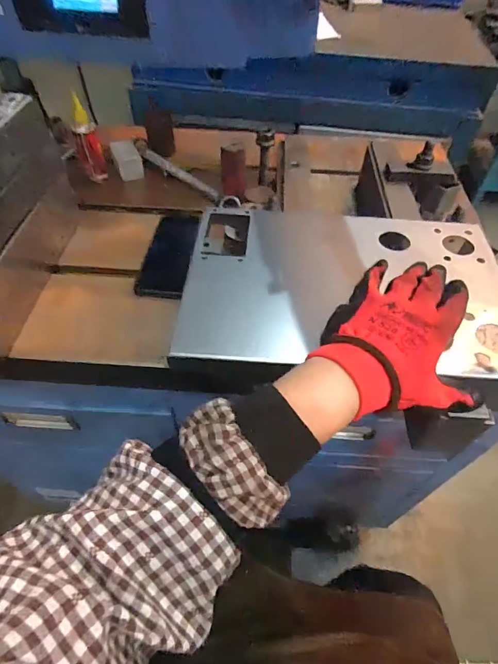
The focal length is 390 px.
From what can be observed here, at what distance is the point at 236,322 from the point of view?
1.265 ft

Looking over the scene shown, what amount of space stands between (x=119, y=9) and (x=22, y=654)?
0.76m

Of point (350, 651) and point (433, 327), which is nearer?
point (433, 327)

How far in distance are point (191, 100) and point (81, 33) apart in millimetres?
563

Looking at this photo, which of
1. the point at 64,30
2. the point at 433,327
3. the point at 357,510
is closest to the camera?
the point at 433,327

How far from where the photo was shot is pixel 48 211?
1.690ft

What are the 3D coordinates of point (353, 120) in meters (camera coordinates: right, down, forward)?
(0.314, -0.636, 1.166)

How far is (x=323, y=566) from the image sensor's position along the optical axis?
3.350 feet

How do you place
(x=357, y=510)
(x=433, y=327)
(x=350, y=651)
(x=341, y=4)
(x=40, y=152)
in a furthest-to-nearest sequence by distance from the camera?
(x=341, y=4), (x=357, y=510), (x=40, y=152), (x=350, y=651), (x=433, y=327)

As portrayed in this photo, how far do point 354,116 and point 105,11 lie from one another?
801 mm

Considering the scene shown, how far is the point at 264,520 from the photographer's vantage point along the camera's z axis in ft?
0.80

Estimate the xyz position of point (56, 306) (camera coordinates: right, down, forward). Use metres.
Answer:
(-0.247, -0.033, 0.499)

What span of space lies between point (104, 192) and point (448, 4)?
1.18m

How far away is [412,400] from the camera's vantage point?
10.39 inches

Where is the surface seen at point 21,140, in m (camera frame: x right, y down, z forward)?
(-0.268, -0.225, 0.457)

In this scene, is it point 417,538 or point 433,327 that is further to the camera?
point 417,538

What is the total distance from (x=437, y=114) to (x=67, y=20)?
0.95 m

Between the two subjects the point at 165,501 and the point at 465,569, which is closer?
the point at 165,501

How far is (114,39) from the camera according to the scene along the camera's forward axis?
2.046ft

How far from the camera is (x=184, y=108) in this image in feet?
3.72

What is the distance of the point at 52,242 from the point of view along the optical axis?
54.0cm

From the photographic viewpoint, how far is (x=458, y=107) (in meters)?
1.06

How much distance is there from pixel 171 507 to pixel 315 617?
1.261ft
